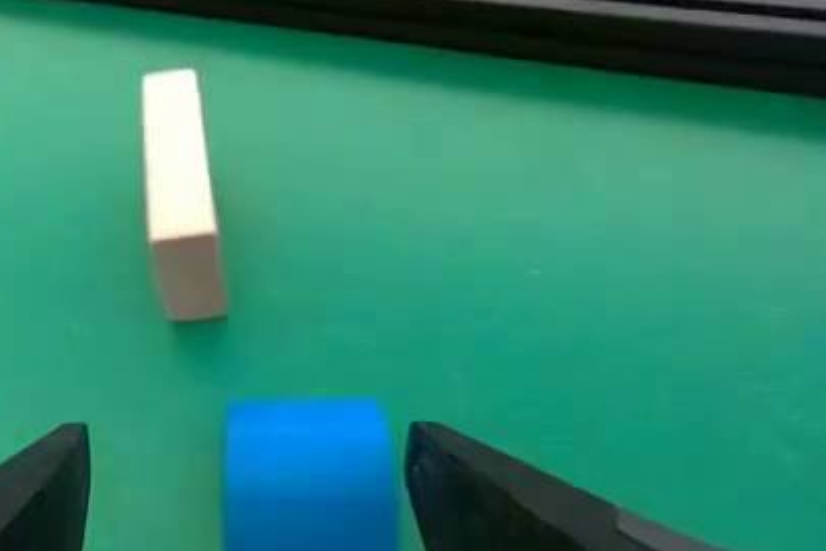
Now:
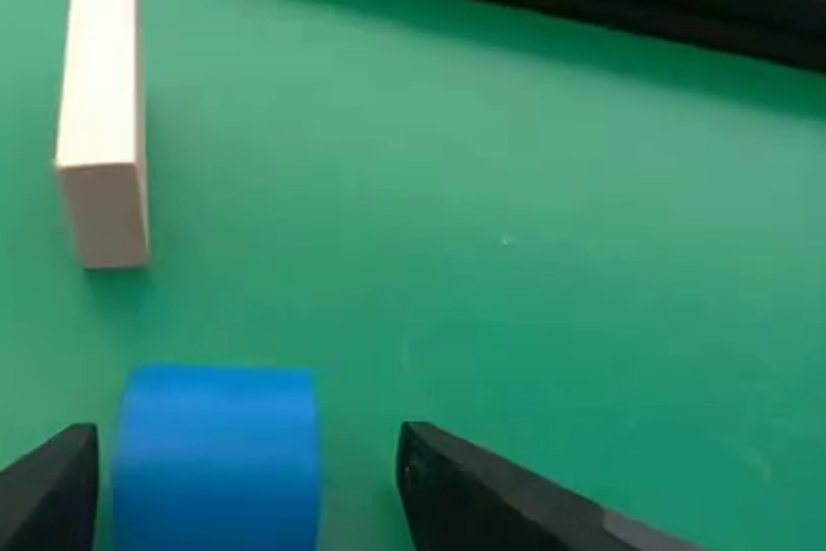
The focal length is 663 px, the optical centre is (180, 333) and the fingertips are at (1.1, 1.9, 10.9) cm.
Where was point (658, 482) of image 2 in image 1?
[688, 480]
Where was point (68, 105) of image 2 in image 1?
[153, 188]
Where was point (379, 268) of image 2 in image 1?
[428, 304]
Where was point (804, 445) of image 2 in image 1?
[823, 439]
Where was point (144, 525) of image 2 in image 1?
[243, 534]
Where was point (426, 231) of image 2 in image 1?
[466, 268]
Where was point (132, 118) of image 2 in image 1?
[209, 194]
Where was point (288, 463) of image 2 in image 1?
[362, 477]
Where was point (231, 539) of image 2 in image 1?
[324, 540]
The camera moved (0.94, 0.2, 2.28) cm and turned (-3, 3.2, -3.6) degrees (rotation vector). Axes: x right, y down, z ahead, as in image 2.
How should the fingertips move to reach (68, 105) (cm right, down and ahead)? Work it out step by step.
Same point in image 1: (153, 188)
Lens distortion: small
With the camera's turn undone = (153, 188) rotated by (3, -3.2, 3.6) degrees = (126, 148)
Parallax in x = 126 - 68 = 58 px
Pixels from centre = 126 - 180 = -54 px
Depth = (focal length × move right - pixels from centre × move ahead) / parallax = (663 × 0.94 - (-54) × 2.28) / 58 = (623.22 - (-123.12)) / 58 = 746.34 / 58 = 12.9 cm
Right of the camera = (x - centre x) × depth / focal length = (68 - 180) × 12.9 / 663 = -2.2 cm
Down from the camera = (y - centre y) × depth / focal length = (105 - 333) × 12.9 / 663 = -4.4 cm
Offset = (right, down, depth) - fingertips = (-2.2, -4.4, 12.9) - (1.1, 1.9, 10.9) = (-3.3, -6.3, 2.0) cm
Between the fingers? no
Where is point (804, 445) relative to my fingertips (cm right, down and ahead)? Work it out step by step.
Same point in image 1: (823, 439)
Lens distortion: small
With the camera's turn undone = (823, 439) rotated by (3, -3.2, 3.6) degrees = (744, 436)
Parallax in x = 744 - 804 = -60 px
Pixels from centre = 744 - 180 = 564 px
Depth = (focal length × move right - pixels from centre × move ahead) / parallax = (663 × 0.94 - 564 × 2.28) / (-60) = (623.22 - 1285.92) / (-60) = -662.7 / (-60) = 11.0 cm
Right of the camera ≈ 10.5 cm
Down from the camera ≈ 1.9 cm
Offset = (right, down, depth) - fingertips = (10.5, 1.9, 11.0) - (1.1, 1.9, 10.9) = (9.4, 0.0, 0.1) cm
Between the fingers? no
